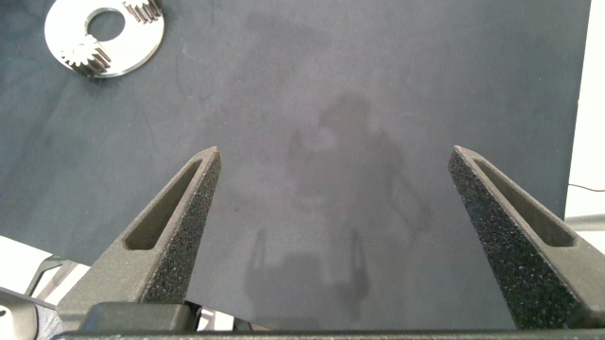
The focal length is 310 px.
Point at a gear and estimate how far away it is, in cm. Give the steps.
Location: (85, 57)
Edge pixels: (72, 68), (102, 48)
Apparent span = √((102 - 72)² + (68 - 48)²) = 36 px
Actual span ≈ 4.1 cm
Depth = focal length · actual span / apparent span = 310 · 4.1 / 36 = 35.3 cm
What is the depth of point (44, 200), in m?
0.34
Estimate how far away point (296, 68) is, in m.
0.38
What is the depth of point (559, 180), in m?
0.36
